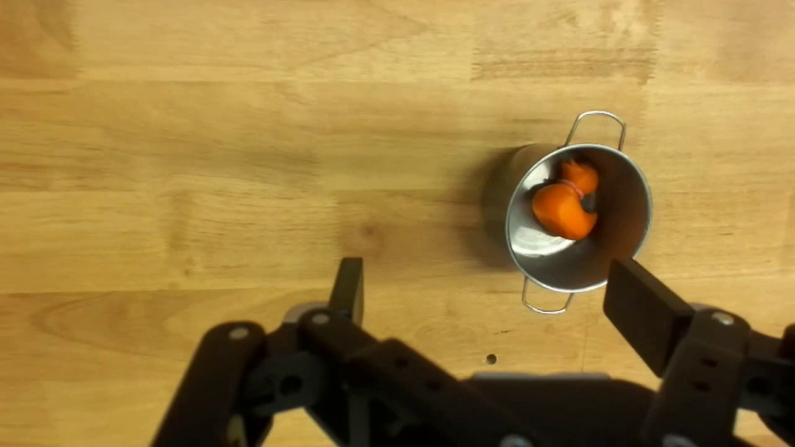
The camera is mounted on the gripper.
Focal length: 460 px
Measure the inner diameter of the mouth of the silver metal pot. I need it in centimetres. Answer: 9cm
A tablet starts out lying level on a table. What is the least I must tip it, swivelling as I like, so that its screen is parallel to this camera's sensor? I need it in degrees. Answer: 14 deg
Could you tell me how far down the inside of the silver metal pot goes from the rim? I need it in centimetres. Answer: 7cm
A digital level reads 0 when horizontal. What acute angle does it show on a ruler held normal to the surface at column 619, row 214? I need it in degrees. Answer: 4 deg
